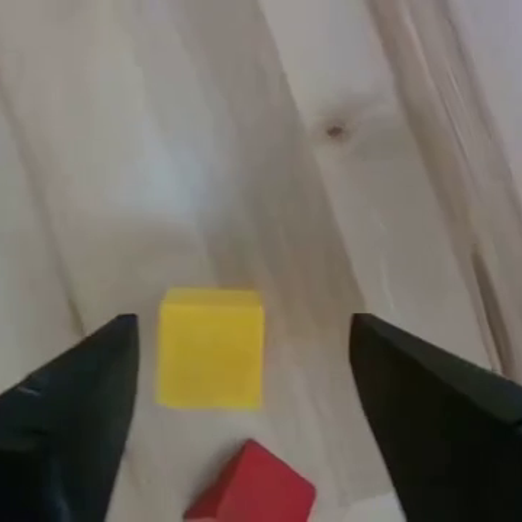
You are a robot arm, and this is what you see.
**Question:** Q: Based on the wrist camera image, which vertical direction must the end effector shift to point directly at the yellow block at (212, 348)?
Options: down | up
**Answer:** down

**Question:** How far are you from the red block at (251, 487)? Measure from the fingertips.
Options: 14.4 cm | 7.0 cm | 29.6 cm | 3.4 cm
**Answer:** 7.0 cm

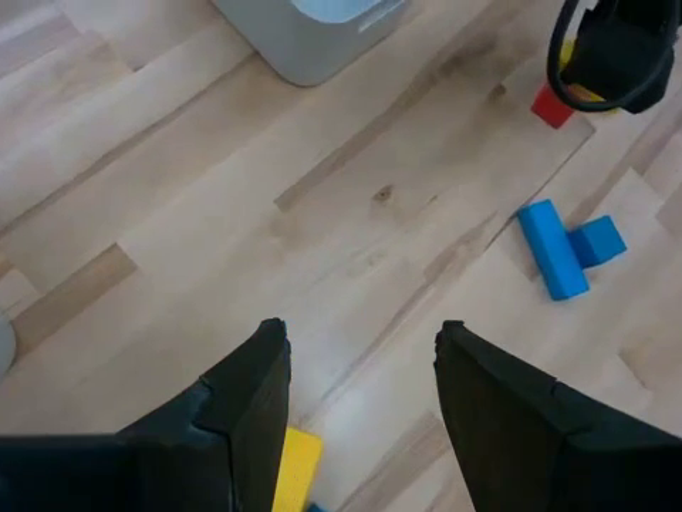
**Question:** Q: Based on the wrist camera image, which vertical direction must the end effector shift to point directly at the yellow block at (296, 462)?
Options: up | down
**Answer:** down

